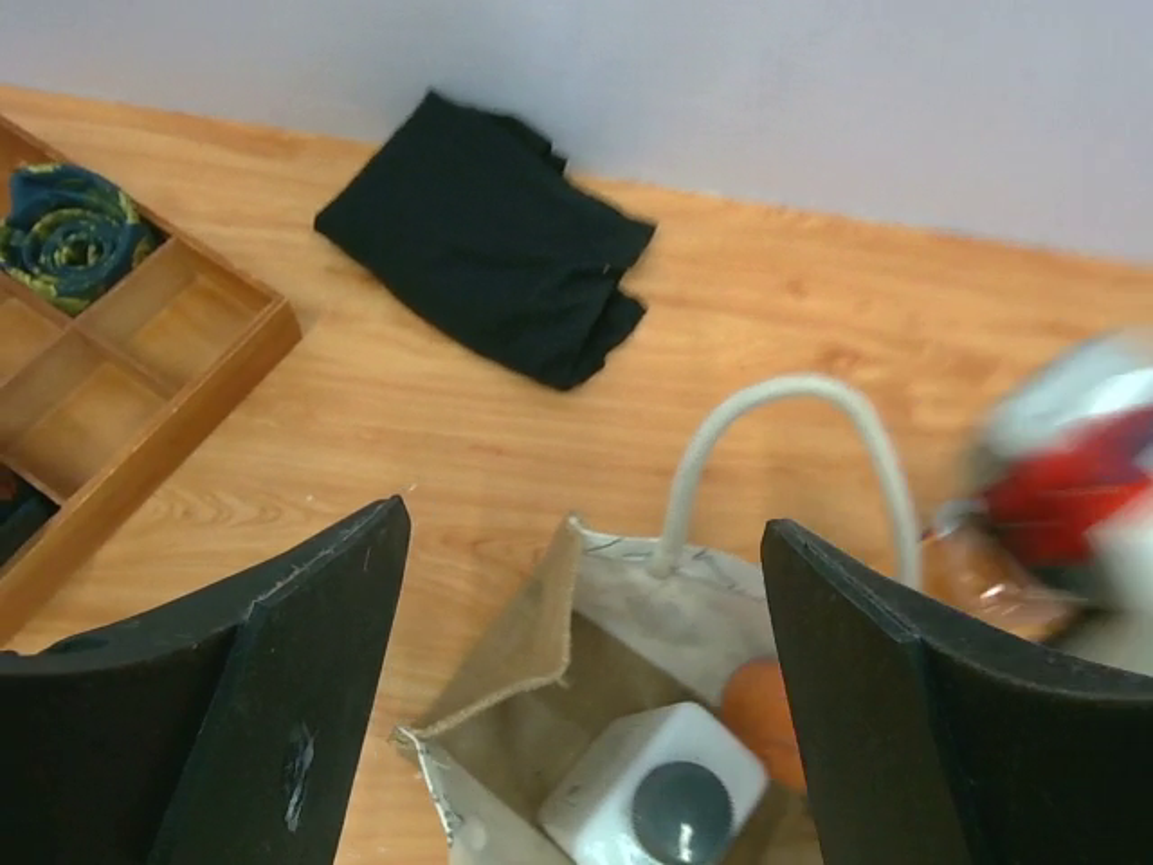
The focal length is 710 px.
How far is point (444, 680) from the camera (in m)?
0.42
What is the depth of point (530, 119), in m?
0.55
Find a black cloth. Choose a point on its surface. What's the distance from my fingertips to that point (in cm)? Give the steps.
Where the fingertips would meet: at (584, 526), depth ≈ 14.9 cm
Black cloth: at (487, 236), depth ≈ 50.2 cm
Forward = object depth − fingertip depth = 50.2 − 14.9 = 35.3 cm
Right of the fingertips ≈ -7.1 cm
Down from the fingertips ≈ -16.3 cm
Straight-line distance = √(forward² + right² + down²) = √(35.3² + (-7.1)² + (-16.3)²) = 39.5 cm
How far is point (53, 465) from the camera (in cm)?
43.2
